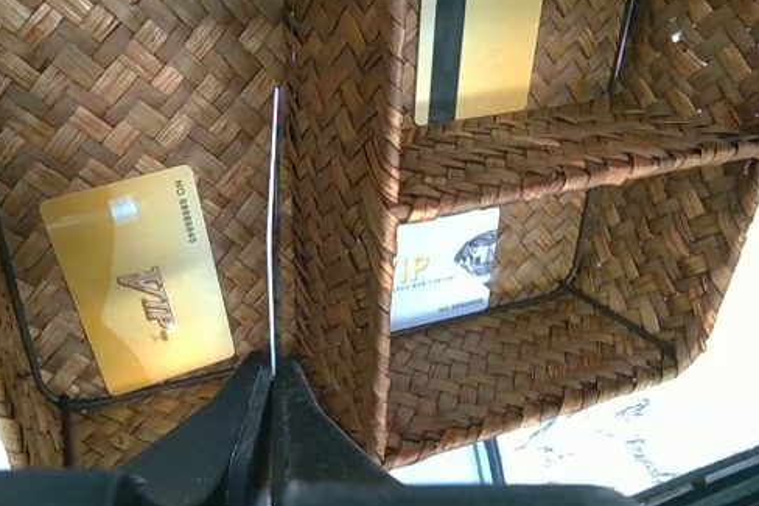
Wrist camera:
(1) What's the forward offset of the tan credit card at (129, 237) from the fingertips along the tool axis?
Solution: About 7.9 centimetres, forward only.
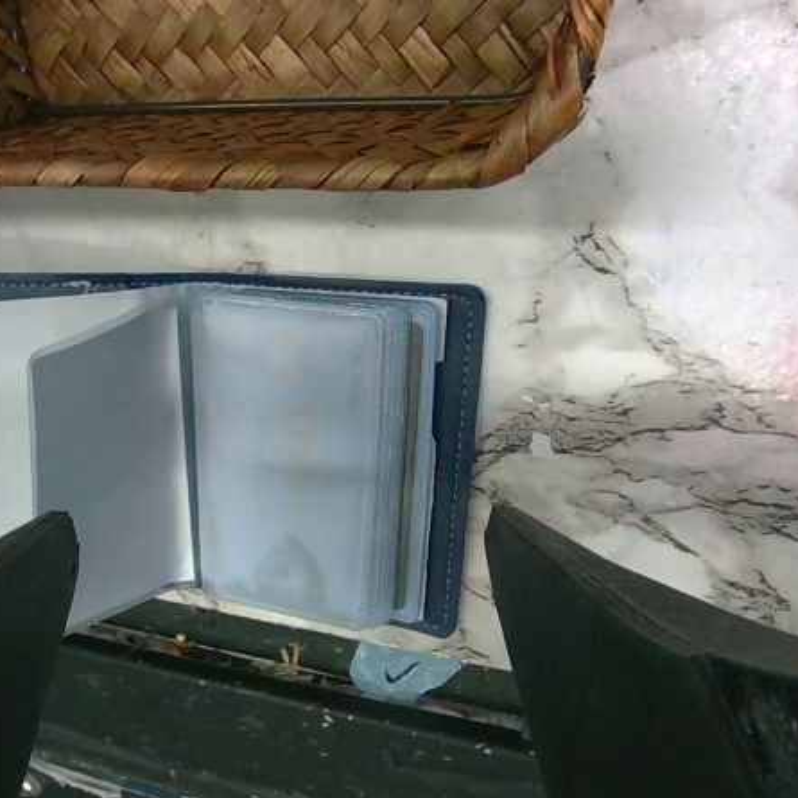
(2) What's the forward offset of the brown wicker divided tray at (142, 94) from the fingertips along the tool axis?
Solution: About 11.2 centimetres, forward only.
